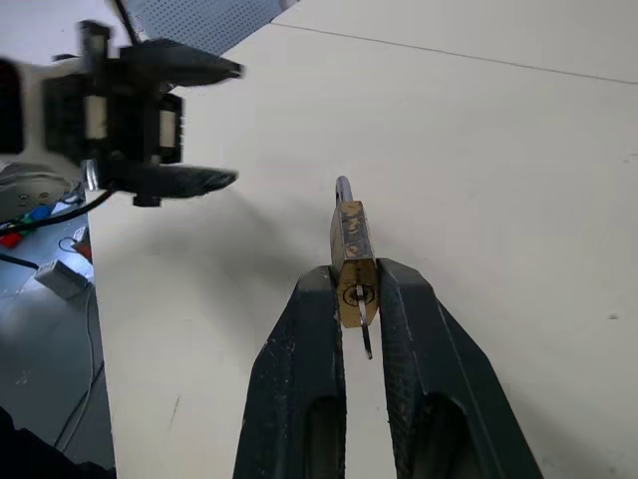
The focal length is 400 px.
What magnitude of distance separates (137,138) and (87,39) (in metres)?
0.046

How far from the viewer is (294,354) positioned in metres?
0.066

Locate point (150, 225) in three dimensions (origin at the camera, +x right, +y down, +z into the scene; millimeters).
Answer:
(-149, -12, 352)

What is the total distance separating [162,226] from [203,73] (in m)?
0.206

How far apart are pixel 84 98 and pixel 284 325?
16.4cm

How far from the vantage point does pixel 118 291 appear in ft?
1.015

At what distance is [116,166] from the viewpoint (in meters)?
0.188

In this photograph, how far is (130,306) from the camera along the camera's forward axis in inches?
11.48

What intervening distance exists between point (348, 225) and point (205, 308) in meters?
0.184

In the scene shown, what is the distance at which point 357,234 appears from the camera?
10.0 cm

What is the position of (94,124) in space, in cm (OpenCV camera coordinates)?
(-10.2, -5.3, 17.9)

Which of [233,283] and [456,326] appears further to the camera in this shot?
[233,283]

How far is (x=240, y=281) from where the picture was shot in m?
0.264

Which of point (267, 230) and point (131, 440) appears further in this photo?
point (267, 230)

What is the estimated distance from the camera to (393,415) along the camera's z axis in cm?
7.2

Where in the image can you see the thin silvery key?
(365,337)

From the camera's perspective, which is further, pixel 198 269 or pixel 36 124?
pixel 198 269

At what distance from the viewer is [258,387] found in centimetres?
6.3
